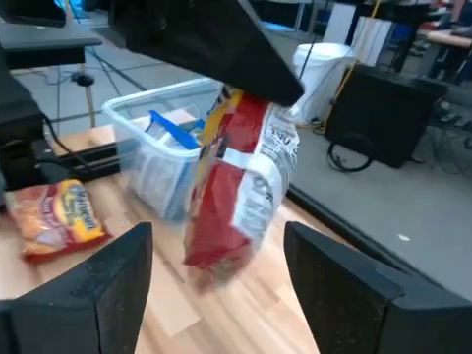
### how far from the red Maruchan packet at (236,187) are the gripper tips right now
approximately 36mm

